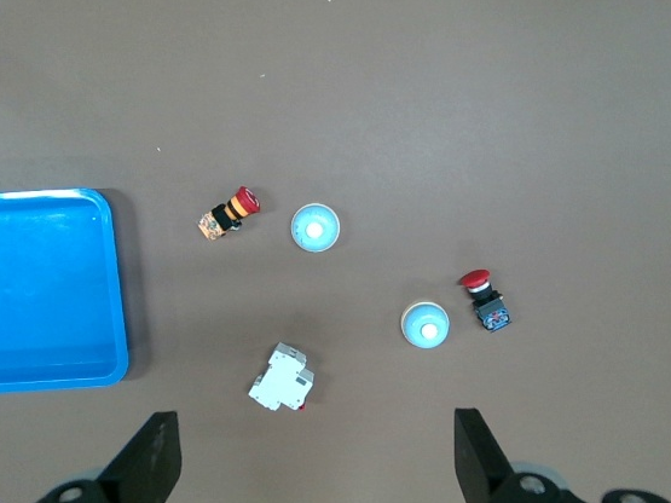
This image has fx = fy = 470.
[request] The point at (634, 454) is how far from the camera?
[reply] About 0.66 m
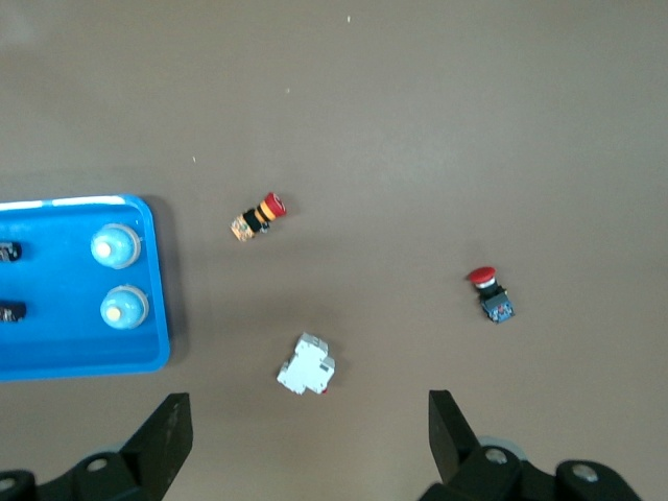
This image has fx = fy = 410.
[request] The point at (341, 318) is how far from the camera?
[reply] About 0.62 m
